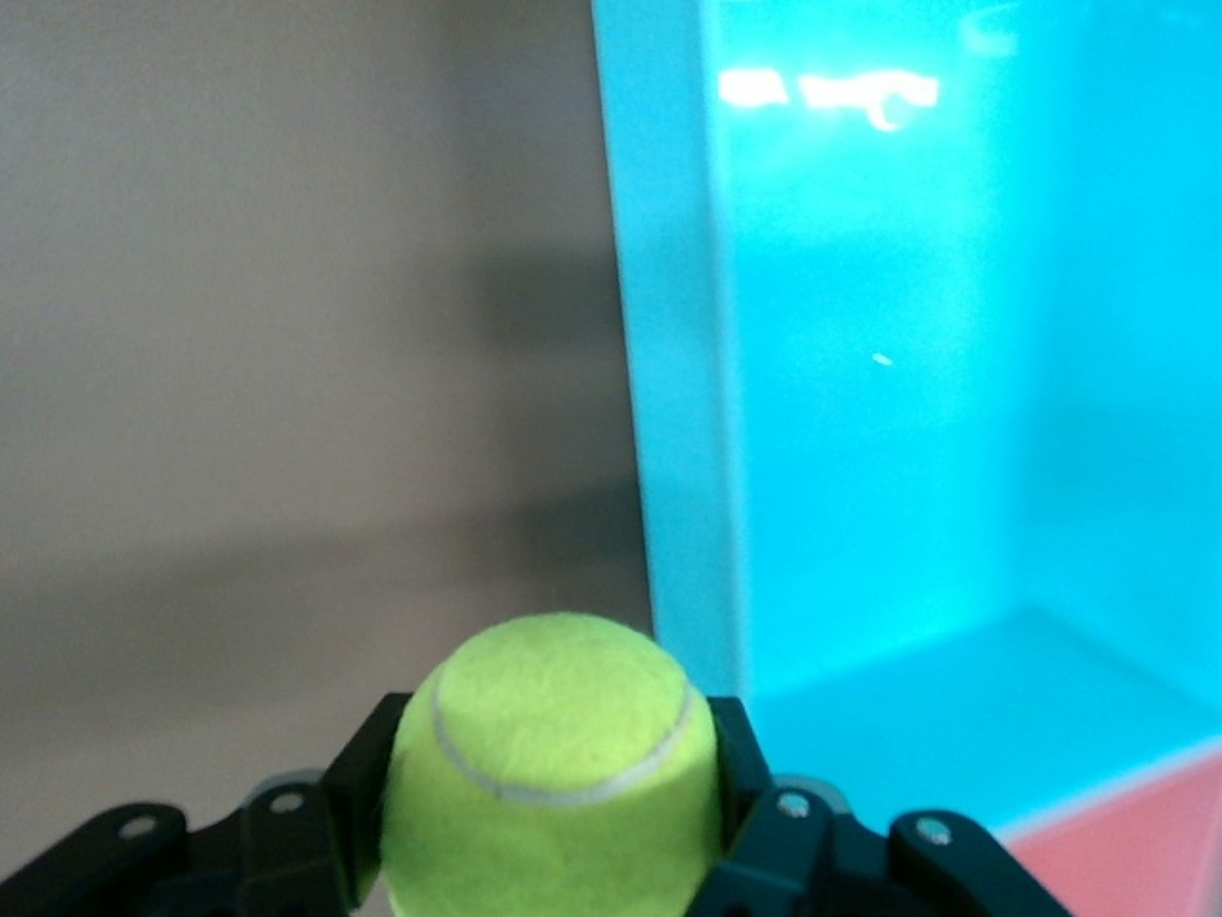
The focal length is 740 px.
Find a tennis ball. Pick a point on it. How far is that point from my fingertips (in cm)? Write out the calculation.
Where the fingertips would meet: at (567, 730), depth ≈ 16.4 cm
Tennis ball: at (554, 772), depth ≈ 11.7 cm
Ahead = object depth - fingertip depth = 11.7 - 16.4 = -4.7 cm
Right of the fingertips ≈ 0.1 cm
Down from the fingertips ≈ -1.0 cm
Straight-line distance = √(ahead² + right² + down²) = √((-4.7)² + 0.1² + (-1.0)²) = 4.8 cm
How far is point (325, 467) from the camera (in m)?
0.236
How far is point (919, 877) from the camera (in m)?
0.097
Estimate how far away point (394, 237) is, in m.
0.223
